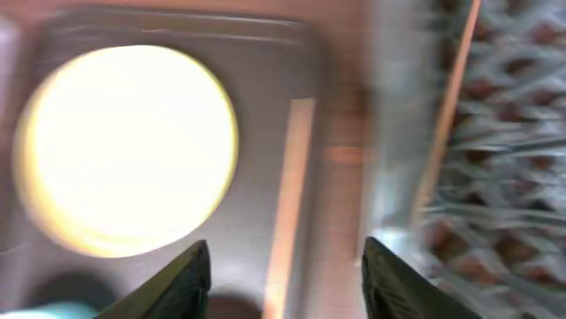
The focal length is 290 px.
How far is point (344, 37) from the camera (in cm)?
27.2
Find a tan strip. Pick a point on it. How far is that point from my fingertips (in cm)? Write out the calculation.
Where the fingertips would meet: pixel (279, 263), depth ≈ 9.5 cm
Tan strip: pixel (297, 143), depth ≈ 26.2 cm
Ahead = object depth − fingertip depth = 26.2 − 9.5 = 16.7 cm
Right of the fingertips ≈ 1.6 cm
Down from the fingertips ≈ -4.8 cm
Straight-line distance = √(ahead² + right² + down²) = √(16.7² + 1.6² + (-4.8)²) = 17.4 cm
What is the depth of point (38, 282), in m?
0.269
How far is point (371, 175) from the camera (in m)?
0.257
